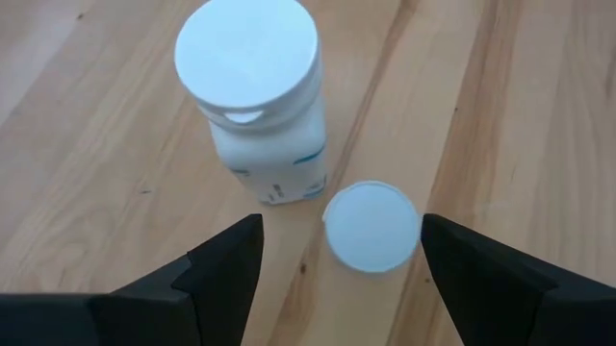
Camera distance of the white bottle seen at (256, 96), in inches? Around 2.9 inches.
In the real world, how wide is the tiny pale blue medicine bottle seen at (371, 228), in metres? I'd put it at 0.027 metres.
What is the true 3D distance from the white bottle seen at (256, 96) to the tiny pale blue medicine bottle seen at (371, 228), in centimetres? Straight line: 4.6 centimetres.
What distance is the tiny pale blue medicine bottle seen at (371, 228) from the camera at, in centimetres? About 8.7 centimetres.
